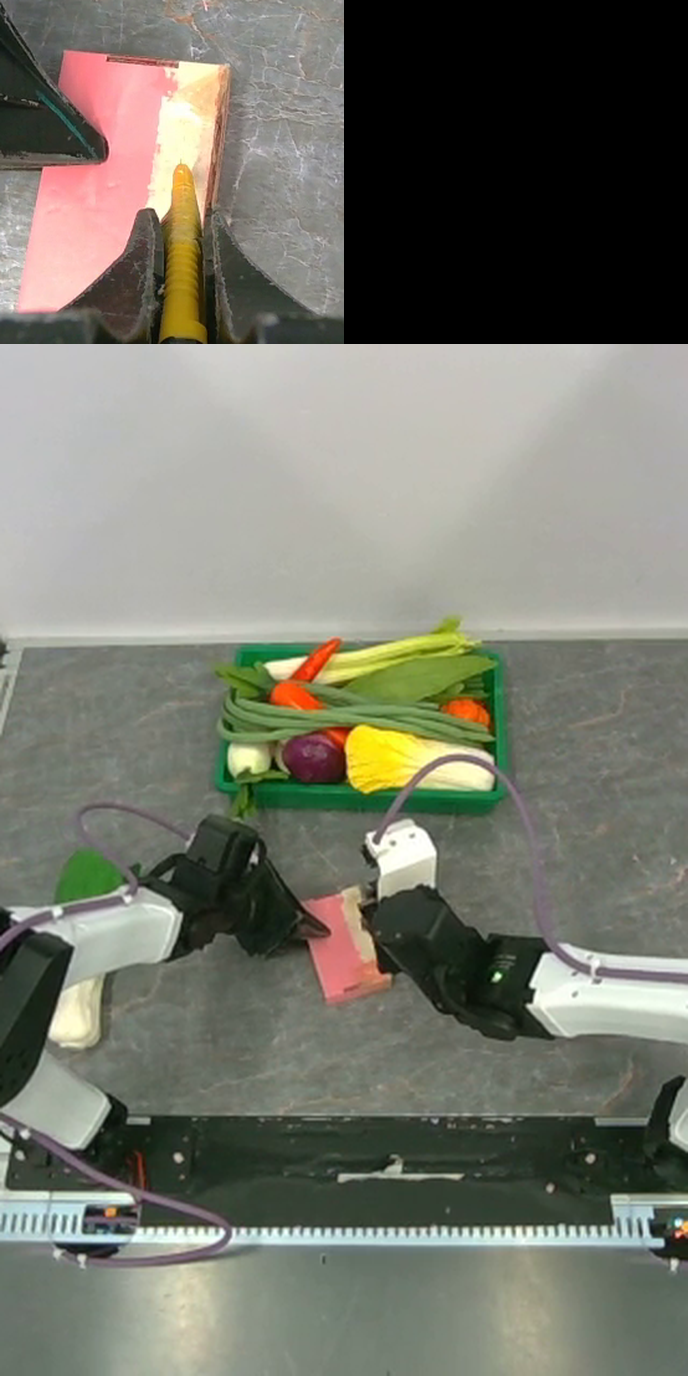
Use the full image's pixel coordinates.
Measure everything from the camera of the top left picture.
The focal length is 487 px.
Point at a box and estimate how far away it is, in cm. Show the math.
Pixel: (97, 190)
Edges: (41, 173), (211, 204)
Size in the image = √((211 - 41)² + (204 - 173)²) = 173 px
True size ≈ 8.0 cm
Depth = focal length · true size / size in the image = 487 · 8.0 / 173 = 22.5 cm
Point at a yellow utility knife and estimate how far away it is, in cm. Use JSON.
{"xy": [184, 241], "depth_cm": 12.5}
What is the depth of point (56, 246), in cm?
22.0
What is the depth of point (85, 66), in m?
0.232
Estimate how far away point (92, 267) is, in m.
0.217
